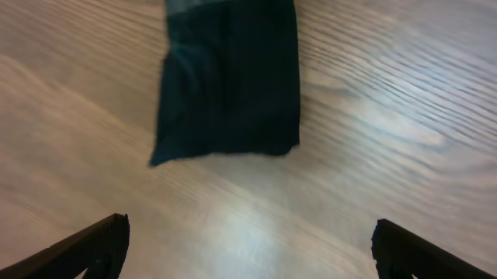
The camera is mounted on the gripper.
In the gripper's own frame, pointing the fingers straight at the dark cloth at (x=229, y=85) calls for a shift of 16 mm left and 22 mm up.
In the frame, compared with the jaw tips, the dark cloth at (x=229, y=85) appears higher.
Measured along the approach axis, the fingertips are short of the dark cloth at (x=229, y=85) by 133 mm.
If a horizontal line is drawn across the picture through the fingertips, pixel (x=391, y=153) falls above it.
